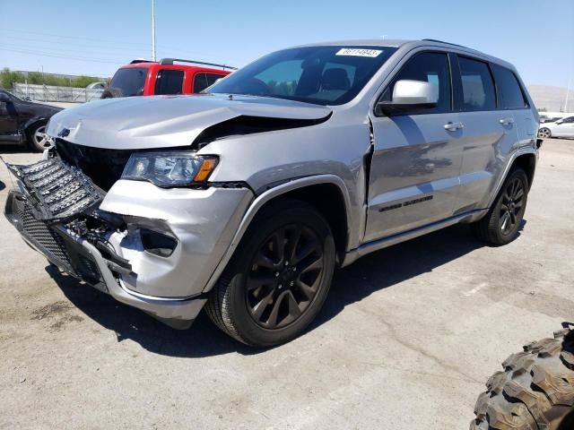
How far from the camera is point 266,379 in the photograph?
8.55 feet

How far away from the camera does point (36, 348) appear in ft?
9.09

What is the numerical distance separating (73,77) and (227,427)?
71.4 metres

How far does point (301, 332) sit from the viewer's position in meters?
3.08

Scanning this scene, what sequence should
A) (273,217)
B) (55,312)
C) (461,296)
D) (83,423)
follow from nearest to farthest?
(83,423) → (273,217) → (55,312) → (461,296)

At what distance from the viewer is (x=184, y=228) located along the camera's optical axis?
2.25 metres

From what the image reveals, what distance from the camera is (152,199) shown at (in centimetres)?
227

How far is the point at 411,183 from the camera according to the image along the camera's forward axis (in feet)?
11.4

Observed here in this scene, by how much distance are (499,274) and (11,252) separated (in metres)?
4.37

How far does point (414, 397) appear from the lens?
2529 millimetres

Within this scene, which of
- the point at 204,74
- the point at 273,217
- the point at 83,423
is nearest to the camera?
the point at 83,423

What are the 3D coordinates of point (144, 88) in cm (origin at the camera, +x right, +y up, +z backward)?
(-236, 211, -802)

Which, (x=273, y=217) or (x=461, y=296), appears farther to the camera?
(x=461, y=296)

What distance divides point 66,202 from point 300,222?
4.13 ft

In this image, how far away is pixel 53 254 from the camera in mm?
2717

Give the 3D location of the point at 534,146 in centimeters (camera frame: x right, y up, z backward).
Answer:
(267, 74, -520)

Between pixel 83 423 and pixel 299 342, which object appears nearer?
pixel 83 423

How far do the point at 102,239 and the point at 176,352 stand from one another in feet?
2.76

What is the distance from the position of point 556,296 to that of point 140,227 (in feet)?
11.3

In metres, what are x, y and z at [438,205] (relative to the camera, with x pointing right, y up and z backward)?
(1.21, 0.08, -3.85)

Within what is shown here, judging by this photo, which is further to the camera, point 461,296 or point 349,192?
point 461,296

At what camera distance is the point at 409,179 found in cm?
344

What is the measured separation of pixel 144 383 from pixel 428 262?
3004 millimetres
